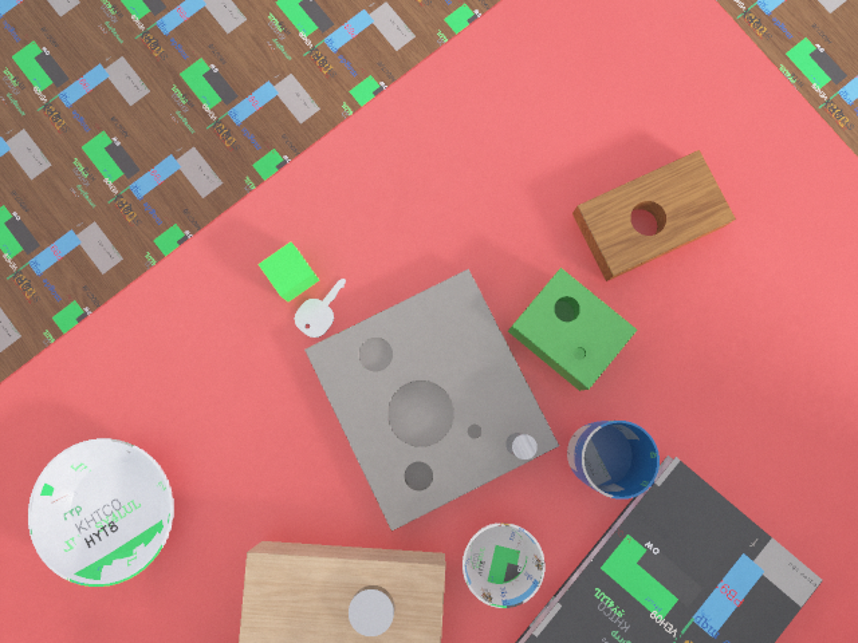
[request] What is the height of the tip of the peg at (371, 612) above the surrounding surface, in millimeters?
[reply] around 12 mm
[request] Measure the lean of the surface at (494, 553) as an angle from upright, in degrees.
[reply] around 90 deg
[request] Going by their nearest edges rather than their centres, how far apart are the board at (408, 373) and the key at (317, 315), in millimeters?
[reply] around 6 mm
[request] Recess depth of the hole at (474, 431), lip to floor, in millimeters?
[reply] around 5 mm
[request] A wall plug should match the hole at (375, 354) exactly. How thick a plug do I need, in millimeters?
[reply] around 24 mm
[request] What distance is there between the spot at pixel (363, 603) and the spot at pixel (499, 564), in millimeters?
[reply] around 105 mm
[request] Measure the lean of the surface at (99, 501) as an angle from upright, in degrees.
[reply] around 90 deg
